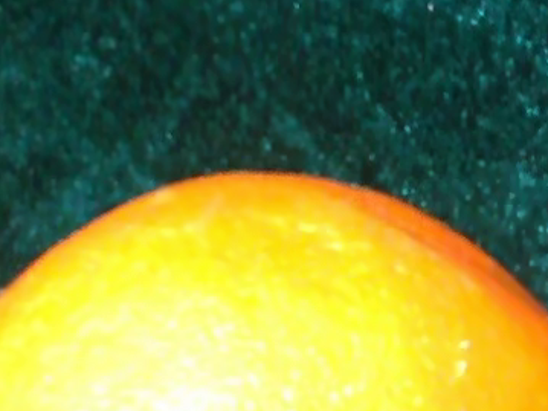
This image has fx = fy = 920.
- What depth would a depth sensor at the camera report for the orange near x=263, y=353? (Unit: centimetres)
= 7.8
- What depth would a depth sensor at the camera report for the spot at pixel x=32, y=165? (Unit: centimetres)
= 12.8
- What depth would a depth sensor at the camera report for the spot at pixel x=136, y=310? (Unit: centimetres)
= 8.1
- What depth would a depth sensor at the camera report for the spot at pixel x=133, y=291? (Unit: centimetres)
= 8.3
